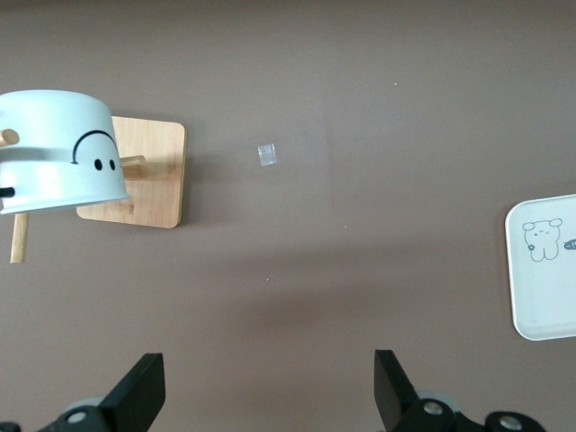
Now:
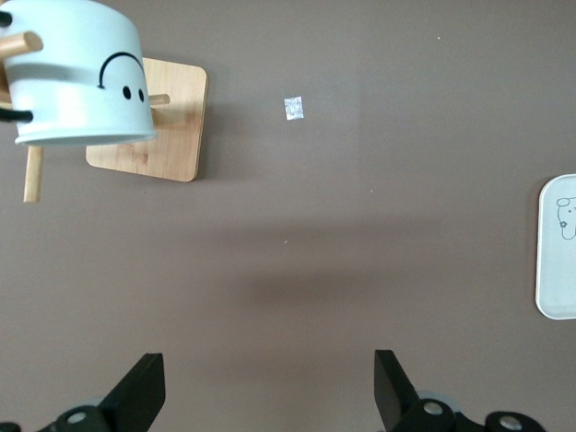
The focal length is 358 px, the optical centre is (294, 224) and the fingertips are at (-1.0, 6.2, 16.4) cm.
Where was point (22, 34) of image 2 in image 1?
[1, 132]
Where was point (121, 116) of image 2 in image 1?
[93, 185]
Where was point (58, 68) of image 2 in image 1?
[37, 150]
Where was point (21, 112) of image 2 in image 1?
[5, 189]
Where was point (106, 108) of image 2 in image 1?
[79, 180]
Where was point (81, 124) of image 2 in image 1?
[57, 196]
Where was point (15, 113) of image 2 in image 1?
[1, 190]
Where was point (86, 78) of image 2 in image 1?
[61, 156]
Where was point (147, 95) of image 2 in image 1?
[119, 162]
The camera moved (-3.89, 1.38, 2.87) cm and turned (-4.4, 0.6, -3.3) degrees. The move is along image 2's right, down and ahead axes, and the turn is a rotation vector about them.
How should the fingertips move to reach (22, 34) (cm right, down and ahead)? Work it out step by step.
Match in image 1: (1, 132)
Lens distortion: small
With the camera's turn undone = (1, 132) rotated by (4.4, -0.6, 3.3) degrees = (-6, 83)
Shift in y = 83 - 34 = 49 px
Pixels from centre = 83 - 224 = -141 px
Depth = (focal length * move down - pixels from centre * move ahead) / shift = (358 * 1.38 - (-141) * 2.87) / 49 = (494.04 - (-404.67)) / 49 = 898.71 / 49 = 18.3 cm
Right of the camera = (x - centre x) * depth / focal length = (22 - 294) * 18.3 / 358 = -13.9 cm
Down from the camera = (y - centre y) * depth / focal length = (34 - 224) * 18.3 / 358 = -9.7 cm
Offset = (right, down, depth) - fingertips = (-13.9, -9.7, 18.3) - (-1.0, 6.2, 16.4) = (-12.9, -15.9, 1.9) cm
Is that point where the fingertips would close? no
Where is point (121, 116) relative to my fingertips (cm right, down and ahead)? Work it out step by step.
Match in image 1: (93, 185)
Lens distortion: small
With the camera's turn undone = (93, 185) rotated by (4.4, -0.6, 3.3) degrees = (89, 145)
Shift in x = 89 - 121 = -32 px
Pixels from centre = 89 - 294 = -205 px
Depth = (focal length * move right - pixels from centre * move ahead) / shift = (358 * (-3.89) - (-205) * 2.87) / (-32) = (-1392.62 - (-588.35)) / (-32) = -804.27 / (-32) = 25.1 cm
Right of the camera = (x - centre x) * depth / focal length = (121 - 294) * 25.1 / 358 = -12.1 cm
Down from the camera = (y - centre y) * depth / focal length = (116 - 224) * 25.1 / 358 = -7.6 cm
Offset = (right, down, depth) - fingertips = (-12.1, -7.6, 25.1) - (-1.0, 6.2, 16.4) = (-11.1, -13.8, 8.7) cm
Is that point where the fingertips would close? no
